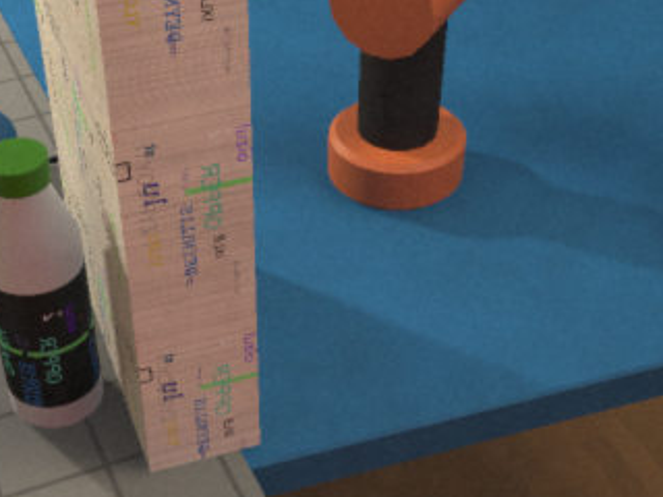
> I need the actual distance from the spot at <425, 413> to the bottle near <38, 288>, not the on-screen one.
21.2 cm
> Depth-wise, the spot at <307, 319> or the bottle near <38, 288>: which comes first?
the bottle near <38, 288>
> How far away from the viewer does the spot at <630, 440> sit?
161.4 cm
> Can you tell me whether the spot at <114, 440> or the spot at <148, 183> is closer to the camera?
the spot at <148, 183>
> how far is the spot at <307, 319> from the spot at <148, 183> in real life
22.0 cm
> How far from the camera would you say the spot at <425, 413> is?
65.0 cm
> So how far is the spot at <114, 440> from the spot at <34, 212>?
13.6 cm
